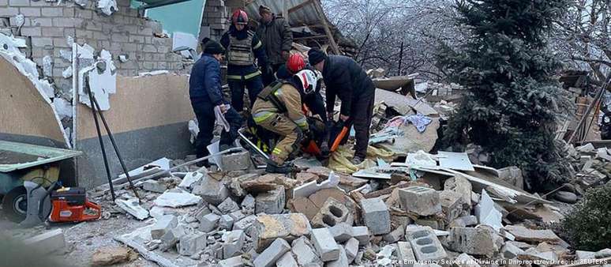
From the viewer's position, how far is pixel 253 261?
12.4 feet

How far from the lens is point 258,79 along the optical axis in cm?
709

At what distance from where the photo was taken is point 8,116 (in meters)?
5.47

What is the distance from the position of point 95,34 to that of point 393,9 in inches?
528

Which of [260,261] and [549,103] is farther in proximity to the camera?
[549,103]

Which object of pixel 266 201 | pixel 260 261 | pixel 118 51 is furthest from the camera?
pixel 118 51

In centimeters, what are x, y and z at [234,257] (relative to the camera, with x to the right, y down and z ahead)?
(-56, 98, 389)

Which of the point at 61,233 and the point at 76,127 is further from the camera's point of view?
the point at 76,127

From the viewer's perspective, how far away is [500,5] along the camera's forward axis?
23.2 ft

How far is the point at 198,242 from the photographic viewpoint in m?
4.07

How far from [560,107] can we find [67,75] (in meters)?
6.25

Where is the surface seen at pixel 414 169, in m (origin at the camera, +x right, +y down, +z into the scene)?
(1.25, 0.41, 5.66)

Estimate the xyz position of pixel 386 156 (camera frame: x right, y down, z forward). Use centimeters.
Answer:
(108, 30, 656)

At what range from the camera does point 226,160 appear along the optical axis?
5.55m

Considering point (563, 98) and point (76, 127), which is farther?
point (563, 98)

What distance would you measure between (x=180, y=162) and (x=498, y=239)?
13.8 feet

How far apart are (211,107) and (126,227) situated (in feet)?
6.44

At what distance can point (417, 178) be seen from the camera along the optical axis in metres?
5.57

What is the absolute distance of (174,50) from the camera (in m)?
7.30

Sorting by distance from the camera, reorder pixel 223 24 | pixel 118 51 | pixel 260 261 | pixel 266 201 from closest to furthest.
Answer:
pixel 260 261, pixel 266 201, pixel 118 51, pixel 223 24

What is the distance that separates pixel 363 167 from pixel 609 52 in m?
6.82

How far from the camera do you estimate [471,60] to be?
7156mm

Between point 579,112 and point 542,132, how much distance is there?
4286 millimetres
